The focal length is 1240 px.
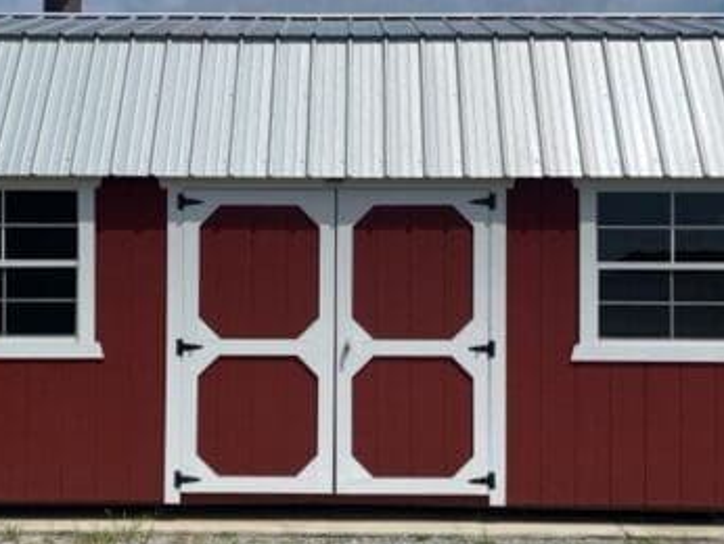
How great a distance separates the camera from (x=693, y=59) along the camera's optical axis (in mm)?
8388

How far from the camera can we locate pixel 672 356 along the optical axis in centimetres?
798

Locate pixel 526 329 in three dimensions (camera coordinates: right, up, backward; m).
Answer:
(1.05, -0.37, -8.00)

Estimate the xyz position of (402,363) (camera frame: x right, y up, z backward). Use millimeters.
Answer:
(263, -588, -8020)

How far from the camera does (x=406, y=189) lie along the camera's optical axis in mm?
7999

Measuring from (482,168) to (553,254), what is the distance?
2.37ft

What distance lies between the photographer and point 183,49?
8511 millimetres

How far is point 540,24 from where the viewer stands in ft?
30.8

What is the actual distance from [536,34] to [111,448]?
401 cm

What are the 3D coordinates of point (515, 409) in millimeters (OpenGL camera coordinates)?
(986, -879, -7985)

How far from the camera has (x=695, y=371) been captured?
7.99 m

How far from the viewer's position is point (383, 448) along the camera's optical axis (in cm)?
800

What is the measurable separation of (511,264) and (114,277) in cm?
257

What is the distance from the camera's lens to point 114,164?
7873 mm

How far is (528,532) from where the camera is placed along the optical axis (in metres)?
7.82

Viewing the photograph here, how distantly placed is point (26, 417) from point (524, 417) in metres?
3.21

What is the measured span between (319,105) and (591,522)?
10.7 feet

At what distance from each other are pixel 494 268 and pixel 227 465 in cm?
214
